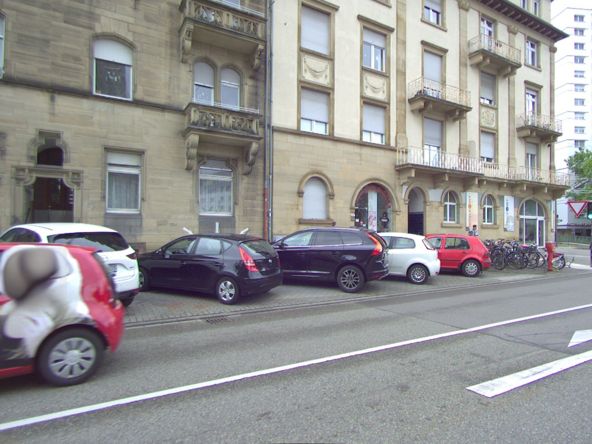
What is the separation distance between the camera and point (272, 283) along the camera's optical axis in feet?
28.4

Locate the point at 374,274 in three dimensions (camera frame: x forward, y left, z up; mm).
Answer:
(9627, -2104, -1344)

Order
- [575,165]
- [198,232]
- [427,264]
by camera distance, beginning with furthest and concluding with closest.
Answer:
[575,165], [198,232], [427,264]

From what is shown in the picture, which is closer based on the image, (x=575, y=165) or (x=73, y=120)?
(x=73, y=120)

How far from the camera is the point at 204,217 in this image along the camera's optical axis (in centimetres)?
1387

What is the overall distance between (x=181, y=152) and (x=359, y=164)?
329 inches

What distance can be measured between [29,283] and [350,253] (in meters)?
7.03

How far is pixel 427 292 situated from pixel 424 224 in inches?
432

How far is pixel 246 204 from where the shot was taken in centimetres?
1473

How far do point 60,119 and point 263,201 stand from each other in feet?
23.9

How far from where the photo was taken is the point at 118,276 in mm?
4161

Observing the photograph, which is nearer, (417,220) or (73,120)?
(73,120)

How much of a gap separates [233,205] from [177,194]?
2.15 meters

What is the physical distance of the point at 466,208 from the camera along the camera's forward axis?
70.6 ft

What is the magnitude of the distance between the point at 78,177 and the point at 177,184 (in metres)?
3.06

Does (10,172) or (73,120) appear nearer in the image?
(10,172)

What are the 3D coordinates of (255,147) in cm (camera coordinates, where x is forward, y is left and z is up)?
(1392, 152, 274)

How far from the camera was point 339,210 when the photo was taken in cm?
1696

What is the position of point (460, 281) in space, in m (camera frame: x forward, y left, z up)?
(11.25, -5.14, -1.79)

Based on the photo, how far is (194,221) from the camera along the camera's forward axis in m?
13.7

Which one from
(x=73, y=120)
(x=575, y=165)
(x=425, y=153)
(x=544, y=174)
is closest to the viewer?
(x=73, y=120)

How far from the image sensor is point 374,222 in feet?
67.2

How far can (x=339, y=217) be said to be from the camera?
16942 mm
